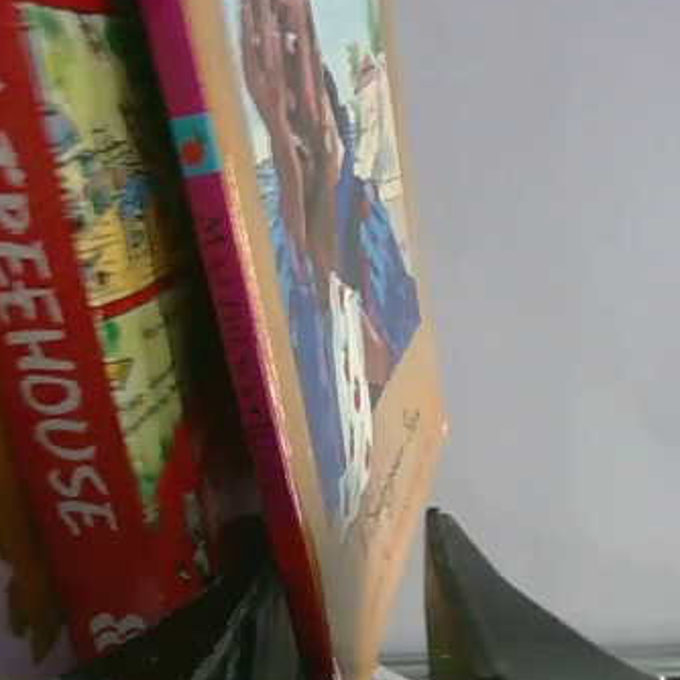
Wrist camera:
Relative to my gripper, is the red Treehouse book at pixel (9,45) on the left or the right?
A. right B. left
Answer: B.
